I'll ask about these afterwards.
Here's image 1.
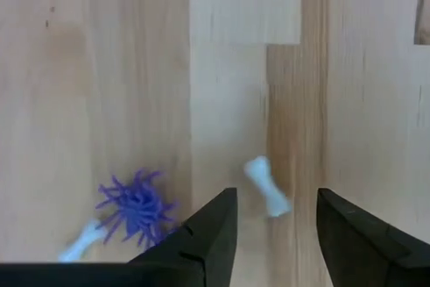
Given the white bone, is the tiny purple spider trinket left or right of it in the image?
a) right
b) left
b)
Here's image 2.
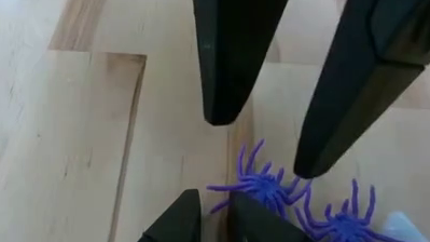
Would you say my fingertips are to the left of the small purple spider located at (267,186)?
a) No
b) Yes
b)
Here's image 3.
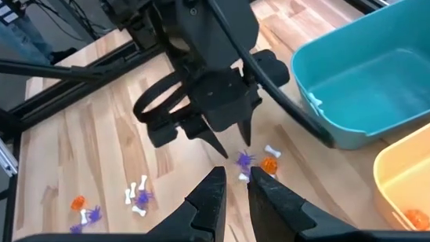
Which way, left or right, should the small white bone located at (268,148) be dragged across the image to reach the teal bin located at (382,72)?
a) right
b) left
a)
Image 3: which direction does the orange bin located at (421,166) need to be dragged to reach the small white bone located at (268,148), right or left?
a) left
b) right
a)
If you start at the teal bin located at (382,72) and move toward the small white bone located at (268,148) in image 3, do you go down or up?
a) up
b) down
b)
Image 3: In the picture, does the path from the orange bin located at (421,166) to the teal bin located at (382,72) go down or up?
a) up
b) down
a)
